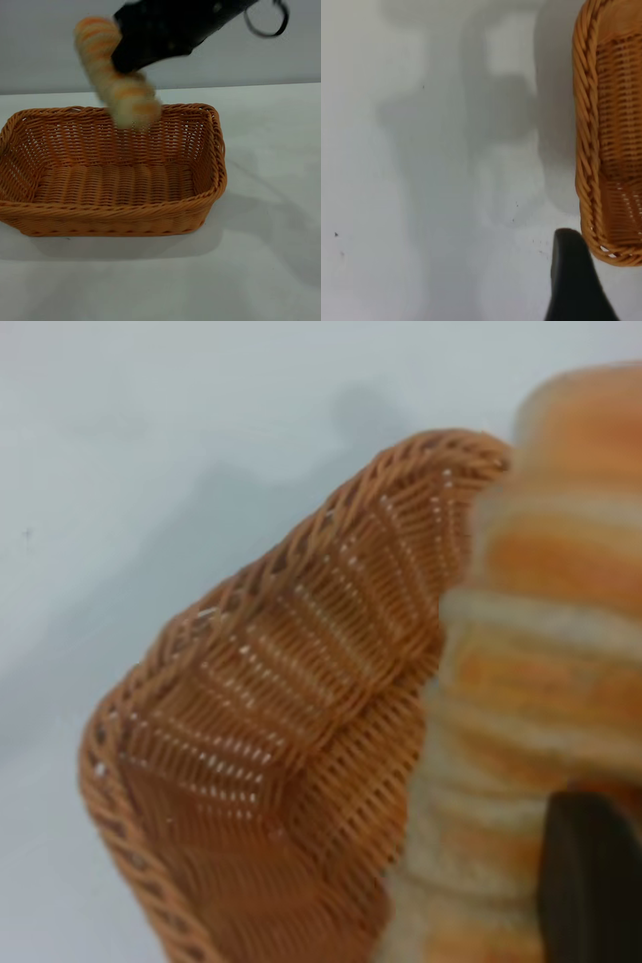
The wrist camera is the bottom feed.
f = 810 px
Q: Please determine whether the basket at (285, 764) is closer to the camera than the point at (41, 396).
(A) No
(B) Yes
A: (B) Yes
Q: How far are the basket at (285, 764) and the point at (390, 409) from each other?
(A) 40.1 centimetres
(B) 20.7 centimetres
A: (B) 20.7 centimetres
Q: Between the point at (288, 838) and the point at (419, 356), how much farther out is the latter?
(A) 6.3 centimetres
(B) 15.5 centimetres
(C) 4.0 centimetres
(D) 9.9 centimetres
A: (D) 9.9 centimetres
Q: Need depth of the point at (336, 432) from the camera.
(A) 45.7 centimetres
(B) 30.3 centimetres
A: (A) 45.7 centimetres
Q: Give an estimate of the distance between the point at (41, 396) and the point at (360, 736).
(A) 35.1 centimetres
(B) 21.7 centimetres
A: (A) 35.1 centimetres
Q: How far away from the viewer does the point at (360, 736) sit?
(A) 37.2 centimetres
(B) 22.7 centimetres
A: (A) 37.2 centimetres
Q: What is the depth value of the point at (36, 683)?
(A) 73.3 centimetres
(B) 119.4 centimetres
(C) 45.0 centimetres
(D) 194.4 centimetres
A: (C) 45.0 centimetres
